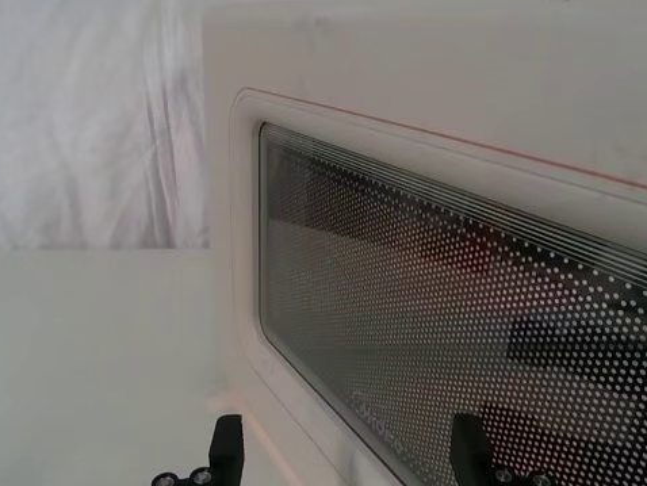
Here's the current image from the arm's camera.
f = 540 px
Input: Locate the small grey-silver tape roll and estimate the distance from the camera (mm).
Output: Not visible
Input: Is the camera more than 1000 mm away from the white cloth backdrop located at x=30, y=99?
Output: Nope
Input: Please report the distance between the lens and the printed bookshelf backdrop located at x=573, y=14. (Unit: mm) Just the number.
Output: Can't see any printed bookshelf backdrop
